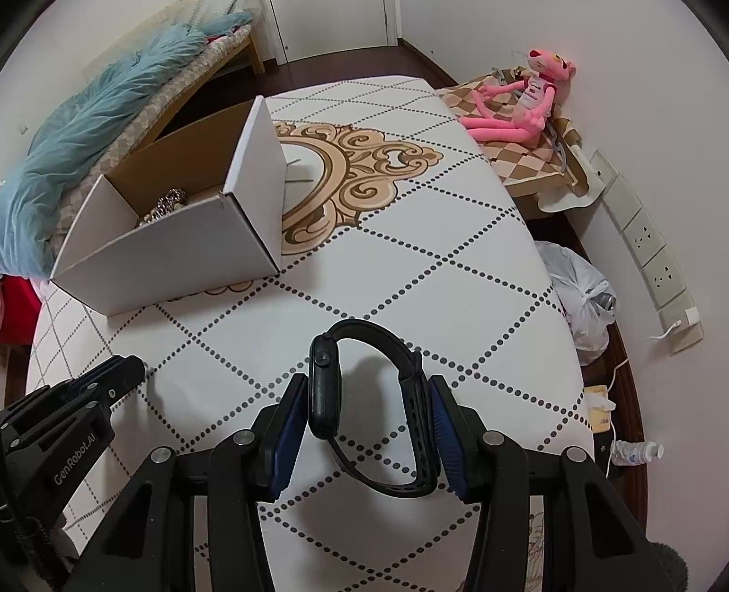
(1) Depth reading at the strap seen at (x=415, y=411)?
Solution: ~4.1 inches
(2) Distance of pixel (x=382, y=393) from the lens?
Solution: ~5.5 inches
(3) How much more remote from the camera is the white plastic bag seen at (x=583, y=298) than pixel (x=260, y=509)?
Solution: ~12.0 inches
